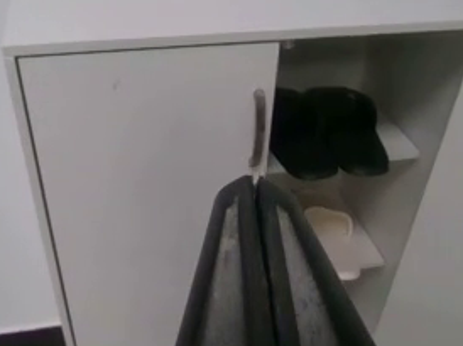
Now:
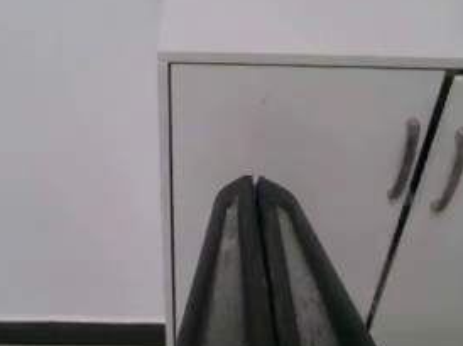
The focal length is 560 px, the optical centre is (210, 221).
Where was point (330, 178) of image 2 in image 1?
[192, 154]
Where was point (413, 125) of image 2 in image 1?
[259, 96]
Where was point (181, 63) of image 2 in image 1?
[28, 56]
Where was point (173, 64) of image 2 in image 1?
[20, 58]
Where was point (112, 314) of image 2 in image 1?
[14, 324]
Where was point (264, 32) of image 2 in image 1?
[107, 20]
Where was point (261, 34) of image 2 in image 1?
[104, 22]
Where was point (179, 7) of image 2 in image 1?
[24, 3]
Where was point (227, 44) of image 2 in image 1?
[70, 34]
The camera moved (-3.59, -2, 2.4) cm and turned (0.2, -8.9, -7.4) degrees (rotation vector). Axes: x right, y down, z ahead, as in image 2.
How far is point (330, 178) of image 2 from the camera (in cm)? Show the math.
Same point in image 1: (192, 154)
Lens distortion: small
Corrected for the turn = (192, 154) rotated by (-0.2, 8.9, 7.4) degrees = (288, 159)
Disparity in x = 288 - 330 = -42 px
Pixels from centre = 288 - 210 = 78 px
Depth = (focal length × move right - pixels from centre × move ahead) / disparity = (560 × (-3.59) - 78 × 2.4) / (-42) = (-2010.4 - 187.2) / (-42) = -2197.6 / (-42) = 52.3 cm
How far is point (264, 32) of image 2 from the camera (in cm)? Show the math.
Same point in image 1: (107, 20)
Lens distortion: small
Corrected for the turn = (107, 20) rotated by (-0.2, 8.9, 7.4) degrees = (221, 19)
Disparity in x = 221 - 264 = -43 px
Pixels from centre = 221 - 210 = 11 px
Depth = (focal length × move right - pixels from centre × move ahead) / disparity = (560 × (-3.59) - 11 × 2.4) / (-43) = (-2010.4 - 26.4) / (-43) = -2036.8 / (-43) = 47.4 cm
